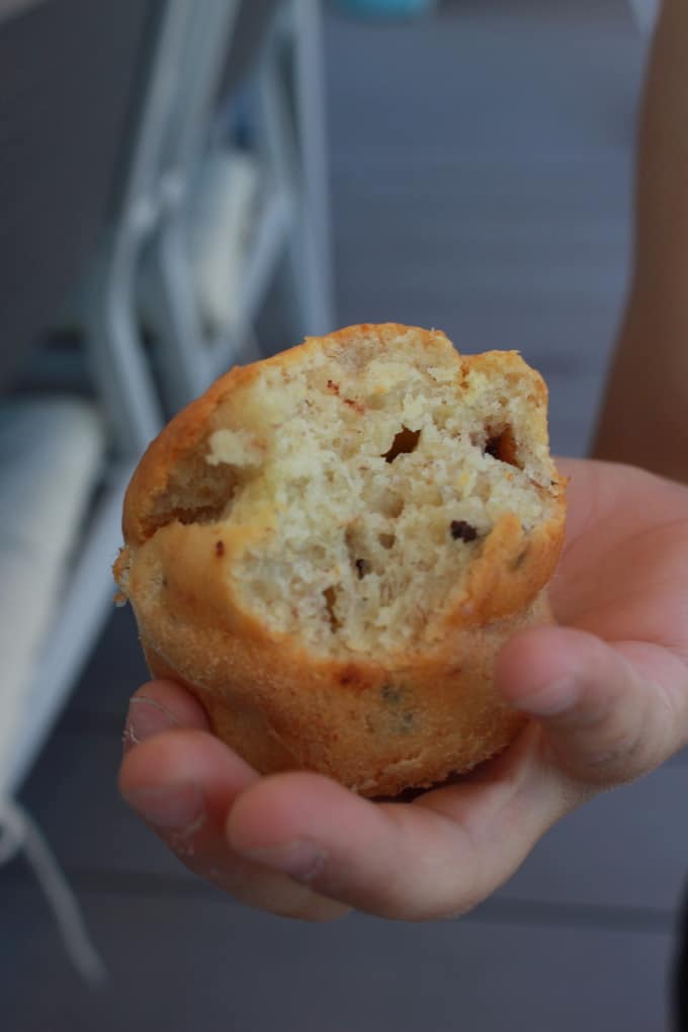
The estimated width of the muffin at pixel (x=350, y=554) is 6.6 centimeters.
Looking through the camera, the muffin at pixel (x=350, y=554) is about 22.0 centimeters away.
